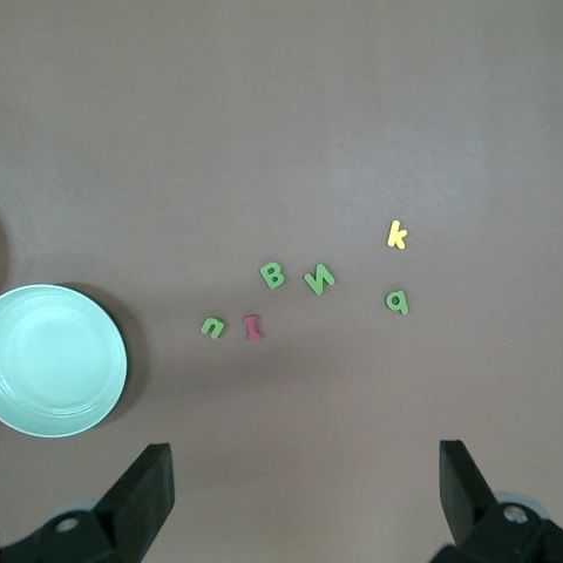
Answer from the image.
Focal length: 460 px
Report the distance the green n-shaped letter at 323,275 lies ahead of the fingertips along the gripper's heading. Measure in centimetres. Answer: Looks like 42.8 centimetres.
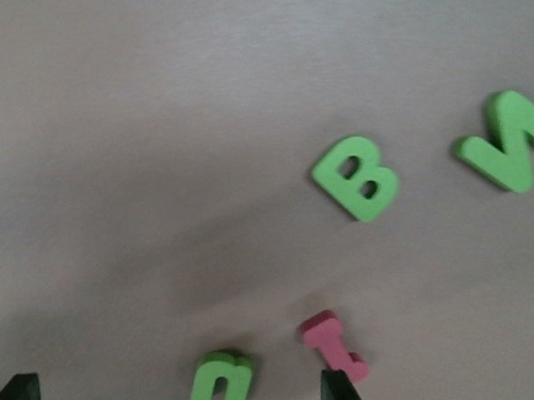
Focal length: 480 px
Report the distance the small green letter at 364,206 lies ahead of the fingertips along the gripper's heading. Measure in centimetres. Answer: Looks like 2.9 centimetres.
